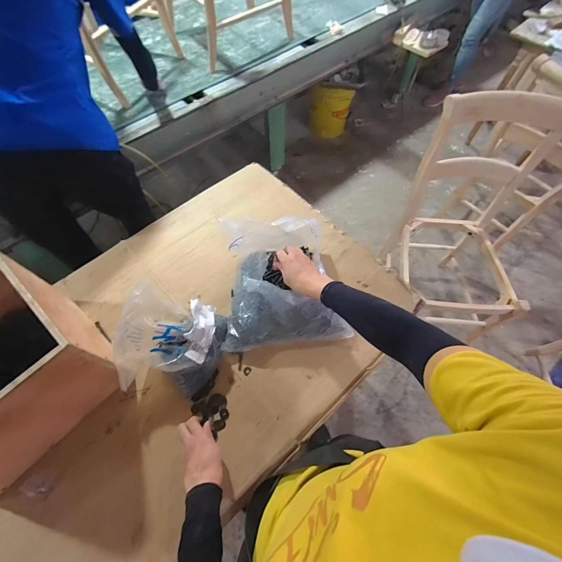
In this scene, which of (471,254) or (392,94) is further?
(392,94)

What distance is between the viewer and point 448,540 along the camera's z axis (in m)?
0.188

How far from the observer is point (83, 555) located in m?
0.540

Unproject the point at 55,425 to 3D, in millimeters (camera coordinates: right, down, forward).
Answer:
(-423, 271, 563)

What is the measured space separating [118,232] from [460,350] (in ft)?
5.885

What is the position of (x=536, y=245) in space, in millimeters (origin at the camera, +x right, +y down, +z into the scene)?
(1472, -202, 1725)

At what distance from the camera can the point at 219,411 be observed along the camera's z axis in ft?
2.052

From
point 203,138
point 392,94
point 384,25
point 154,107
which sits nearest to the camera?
point 154,107

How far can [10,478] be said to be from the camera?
56.9cm

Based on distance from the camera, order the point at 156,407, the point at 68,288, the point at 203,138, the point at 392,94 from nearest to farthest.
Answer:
the point at 156,407
the point at 68,288
the point at 203,138
the point at 392,94

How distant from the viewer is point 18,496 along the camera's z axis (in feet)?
1.876

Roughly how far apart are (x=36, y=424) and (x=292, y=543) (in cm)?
50.0

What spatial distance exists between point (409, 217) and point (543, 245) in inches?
39.84

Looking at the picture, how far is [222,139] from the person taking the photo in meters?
2.165

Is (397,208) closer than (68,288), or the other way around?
(68,288)

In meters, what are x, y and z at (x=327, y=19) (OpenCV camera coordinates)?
(0.269, -1.503, 1.723)

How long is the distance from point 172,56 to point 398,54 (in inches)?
65.12

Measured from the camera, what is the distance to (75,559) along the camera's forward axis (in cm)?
53.7

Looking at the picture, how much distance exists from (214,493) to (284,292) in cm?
37.4

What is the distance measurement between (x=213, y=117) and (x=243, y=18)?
78.5 centimetres

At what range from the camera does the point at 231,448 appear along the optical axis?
1.966 ft

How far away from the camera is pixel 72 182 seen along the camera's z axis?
2.908ft

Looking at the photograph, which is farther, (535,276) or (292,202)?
(535,276)
